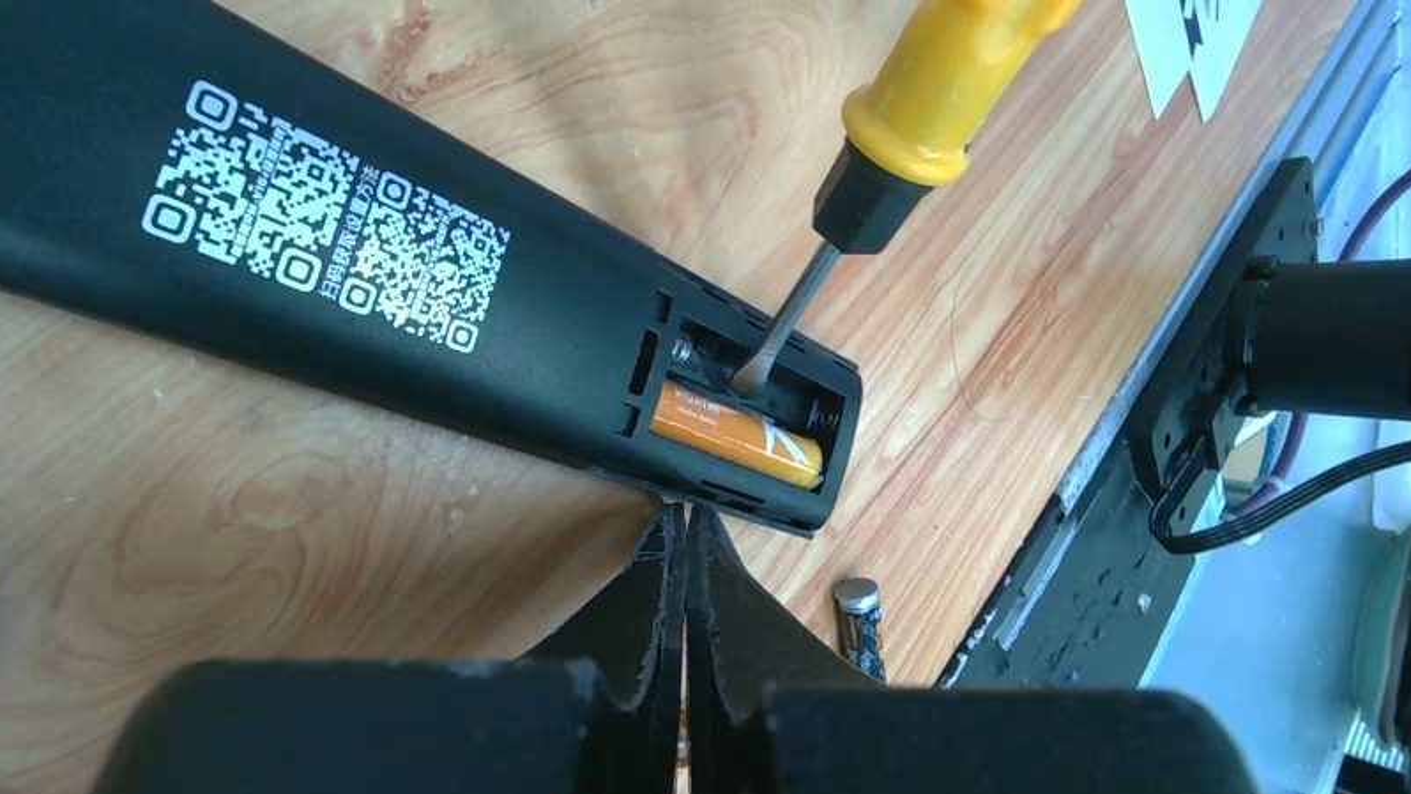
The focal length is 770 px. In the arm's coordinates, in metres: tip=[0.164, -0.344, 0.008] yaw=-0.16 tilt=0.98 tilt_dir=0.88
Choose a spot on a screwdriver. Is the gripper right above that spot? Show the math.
Screwdriver: at (913, 115)
Going straight down, the gripper lands at: (670, 517)
Offset right in the image ≈ -0.008 m (as if seen from straight overhead; perspective puts the point's pixel right of the landing spot)
Offset up in the image ≈ 0.063 m
Image right, in the arm's axes = (cos(yaw), sin(yaw)) = (cos(-0.16), sin(-0.16)) = (0.987, -0.159)
Image up, in the arm's axes = (-sin(yaw), cos(yaw)) = (0.159, 0.987)
Move = offset right × image right + offset up × image up = -0.008 × (0.987, -0.159) + 0.063 × (0.159, 0.987) = (0.002, 0.063) m
Target = tip + move = (0.164, -0.344) + (0.002, 0.063) = (0.166, -0.281) m
Length of the move = √(0.002² + 0.063²) = 0.063 m
Lined up (within 0.02 m)? 0.063 ≥ 0.02, so no
